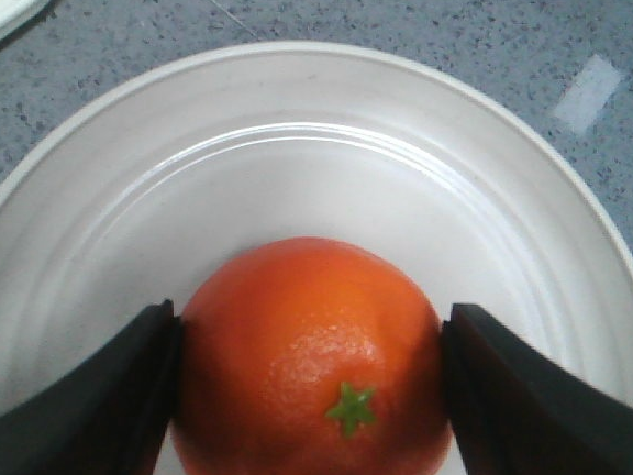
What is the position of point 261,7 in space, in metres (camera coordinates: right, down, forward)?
(-0.021, -0.087, 0.201)

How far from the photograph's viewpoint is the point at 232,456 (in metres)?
0.103

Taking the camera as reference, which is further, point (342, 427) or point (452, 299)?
point (452, 299)

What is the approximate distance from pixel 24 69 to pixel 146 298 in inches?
3.47

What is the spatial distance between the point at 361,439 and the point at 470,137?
0.377 feet

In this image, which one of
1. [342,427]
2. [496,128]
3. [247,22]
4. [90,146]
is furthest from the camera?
[247,22]

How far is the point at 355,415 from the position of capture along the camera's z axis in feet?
0.328

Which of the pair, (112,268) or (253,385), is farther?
(112,268)

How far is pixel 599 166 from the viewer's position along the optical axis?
0.685ft

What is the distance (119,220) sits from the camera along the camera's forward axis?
165 mm

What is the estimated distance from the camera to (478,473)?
0.101 metres

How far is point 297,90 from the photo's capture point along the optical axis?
6.88 inches

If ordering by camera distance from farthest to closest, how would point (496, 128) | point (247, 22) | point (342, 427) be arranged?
1. point (247, 22)
2. point (496, 128)
3. point (342, 427)

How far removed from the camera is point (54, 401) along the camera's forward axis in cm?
7.8

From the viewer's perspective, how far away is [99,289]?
0.164 meters

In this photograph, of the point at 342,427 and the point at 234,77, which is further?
the point at 234,77

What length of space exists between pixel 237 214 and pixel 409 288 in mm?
76

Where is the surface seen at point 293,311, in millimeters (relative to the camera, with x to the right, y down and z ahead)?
(-4, 15, 106)

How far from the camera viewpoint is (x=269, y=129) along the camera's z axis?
179 millimetres

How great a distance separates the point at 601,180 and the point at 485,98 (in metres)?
0.068

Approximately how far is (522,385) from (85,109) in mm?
129

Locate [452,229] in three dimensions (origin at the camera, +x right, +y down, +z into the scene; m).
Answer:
(0.047, -0.003, 0.188)

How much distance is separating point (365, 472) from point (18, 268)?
107 mm
